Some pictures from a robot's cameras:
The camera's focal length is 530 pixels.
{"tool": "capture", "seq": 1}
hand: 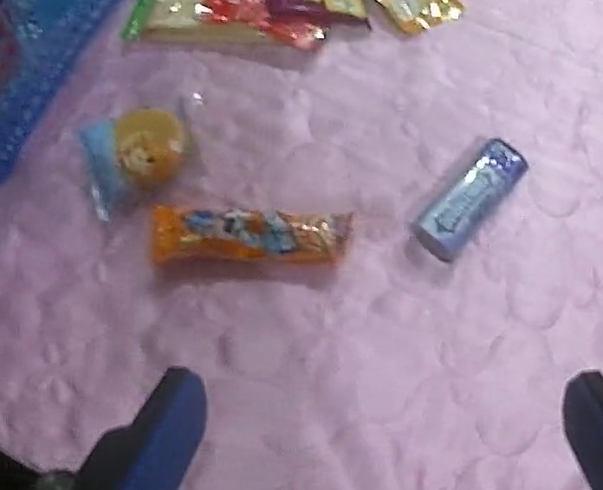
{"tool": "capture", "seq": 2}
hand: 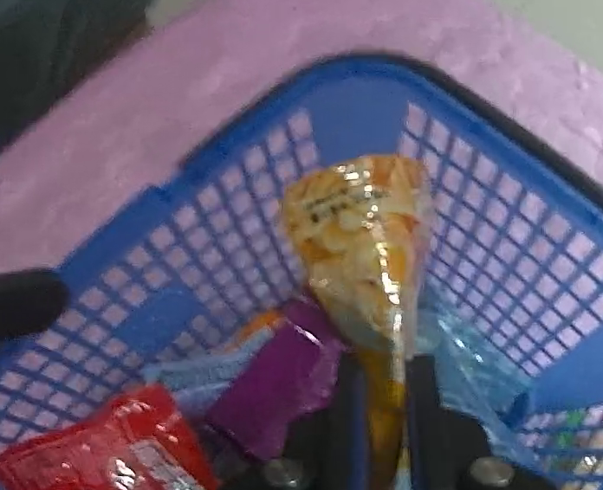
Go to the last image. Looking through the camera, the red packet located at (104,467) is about 8.0 inches away.
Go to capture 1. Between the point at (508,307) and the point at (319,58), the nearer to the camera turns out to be the point at (508,307).
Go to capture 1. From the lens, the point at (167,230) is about 11.5 inches away.
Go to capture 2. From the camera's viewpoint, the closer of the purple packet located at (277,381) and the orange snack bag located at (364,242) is the orange snack bag.
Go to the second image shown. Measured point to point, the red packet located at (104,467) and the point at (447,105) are 8.0 inches apart.
